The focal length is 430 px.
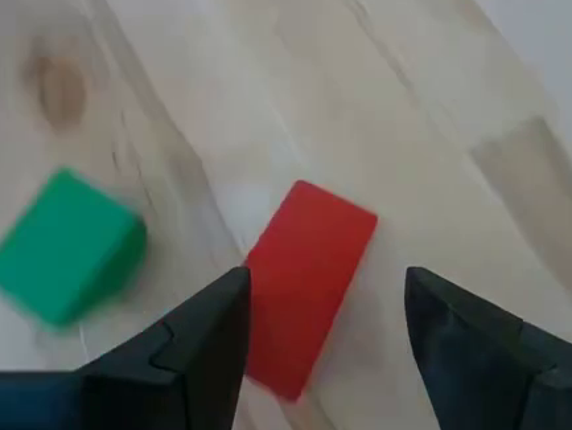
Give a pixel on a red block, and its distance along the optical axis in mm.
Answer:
[311,283], 128 mm

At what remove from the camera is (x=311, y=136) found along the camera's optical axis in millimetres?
147

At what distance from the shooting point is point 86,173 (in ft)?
0.475

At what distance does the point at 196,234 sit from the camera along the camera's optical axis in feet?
0.453

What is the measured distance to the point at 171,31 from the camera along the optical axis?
160 millimetres

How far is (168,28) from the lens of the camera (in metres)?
0.161

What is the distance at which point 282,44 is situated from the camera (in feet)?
0.517

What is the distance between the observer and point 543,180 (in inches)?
5.55

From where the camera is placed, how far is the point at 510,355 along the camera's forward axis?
2.50 inches

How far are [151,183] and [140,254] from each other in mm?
25

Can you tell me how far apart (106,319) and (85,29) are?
0.108 m

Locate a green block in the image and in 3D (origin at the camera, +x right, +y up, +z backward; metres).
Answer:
(64, 248), at (-0.060, -0.009, -0.117)

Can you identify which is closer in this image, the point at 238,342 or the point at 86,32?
the point at 238,342

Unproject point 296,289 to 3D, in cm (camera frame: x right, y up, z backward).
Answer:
(0.3, -2.2, -12.7)

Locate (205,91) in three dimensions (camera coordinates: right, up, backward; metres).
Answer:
(-0.029, 0.044, -0.153)

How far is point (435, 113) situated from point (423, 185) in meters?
0.028

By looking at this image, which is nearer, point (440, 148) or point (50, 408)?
point (50, 408)

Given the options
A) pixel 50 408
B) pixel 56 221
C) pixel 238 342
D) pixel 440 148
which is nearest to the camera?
pixel 50 408

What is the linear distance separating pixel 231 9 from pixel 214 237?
0.089 metres
